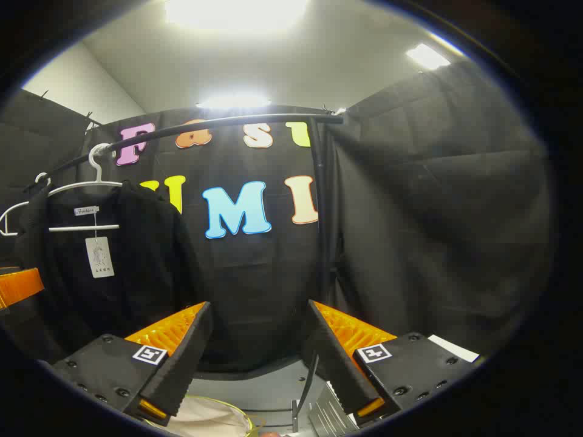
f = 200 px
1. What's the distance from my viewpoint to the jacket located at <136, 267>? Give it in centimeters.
26.6cm from the camera.
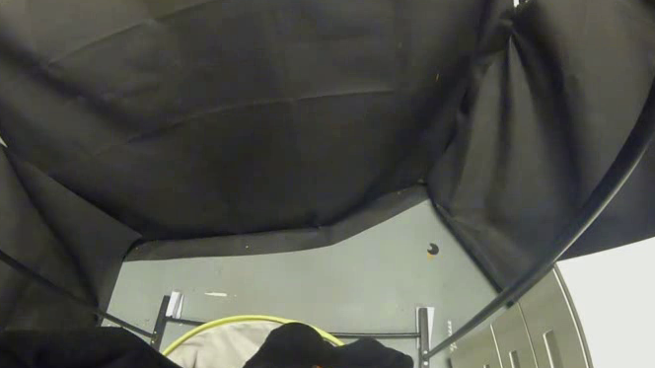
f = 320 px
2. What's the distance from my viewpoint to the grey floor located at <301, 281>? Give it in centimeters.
98.2cm from the camera.
